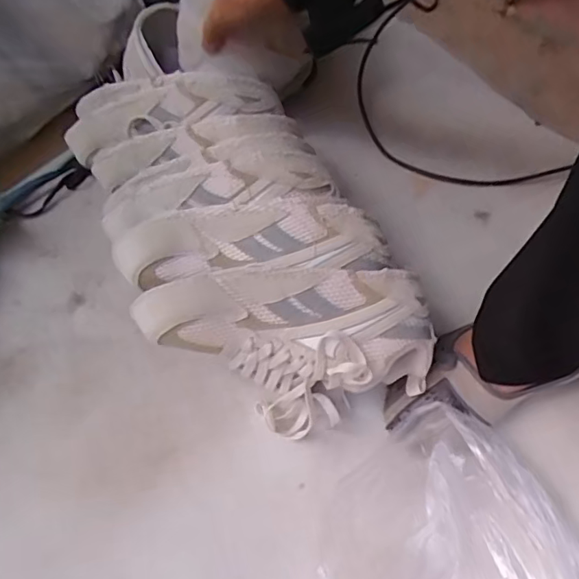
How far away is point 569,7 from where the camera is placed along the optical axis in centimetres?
80.4

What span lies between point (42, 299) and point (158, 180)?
7.68 inches

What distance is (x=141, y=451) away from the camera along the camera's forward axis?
47.1cm

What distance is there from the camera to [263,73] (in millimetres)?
586

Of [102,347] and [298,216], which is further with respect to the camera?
[102,347]

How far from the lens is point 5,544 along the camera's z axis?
1.408ft

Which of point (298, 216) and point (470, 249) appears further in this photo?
point (470, 249)

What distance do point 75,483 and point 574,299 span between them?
1.385ft

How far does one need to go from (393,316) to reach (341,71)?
40.9 centimetres

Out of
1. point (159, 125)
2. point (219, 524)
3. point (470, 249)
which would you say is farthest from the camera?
point (470, 249)

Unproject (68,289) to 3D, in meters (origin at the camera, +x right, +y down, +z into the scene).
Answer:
(-0.230, 0.000, 0.550)

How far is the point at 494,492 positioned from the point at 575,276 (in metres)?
0.17

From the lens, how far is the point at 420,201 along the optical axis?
2.004 ft

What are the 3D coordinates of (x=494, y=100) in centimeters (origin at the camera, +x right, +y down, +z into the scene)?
(26.0, -24.0, 67.1)

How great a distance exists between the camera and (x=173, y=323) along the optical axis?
38.9 centimetres

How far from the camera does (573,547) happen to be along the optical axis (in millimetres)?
367

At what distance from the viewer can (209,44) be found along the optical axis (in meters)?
0.55

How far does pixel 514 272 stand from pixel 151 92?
1.192 feet

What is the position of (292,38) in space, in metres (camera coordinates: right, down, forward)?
(0.003, -0.263, 0.553)

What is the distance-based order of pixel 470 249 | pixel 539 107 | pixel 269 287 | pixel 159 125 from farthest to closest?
pixel 539 107 → pixel 470 249 → pixel 159 125 → pixel 269 287

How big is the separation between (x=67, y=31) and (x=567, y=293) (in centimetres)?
60.2

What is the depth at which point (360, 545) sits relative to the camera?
1.387 feet

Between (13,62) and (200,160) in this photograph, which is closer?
(200,160)
